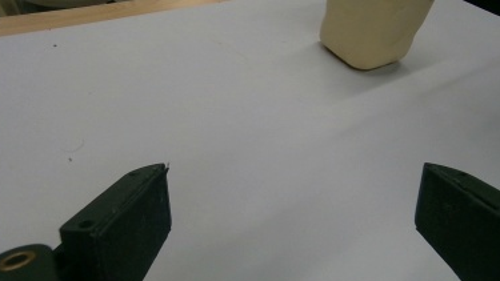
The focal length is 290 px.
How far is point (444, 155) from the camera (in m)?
0.236
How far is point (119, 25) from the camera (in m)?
0.325
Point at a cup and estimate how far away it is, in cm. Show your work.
Location: (374, 29)
Edges: (320, 35), (415, 35)
Apparent size = 415 - 320 = 95 px
Actual size: about 9.6 cm
Distance from the camera = focal length * actual size / apparent size = 290 * 9.6 / 95 = 29.3 cm
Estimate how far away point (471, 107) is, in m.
0.285
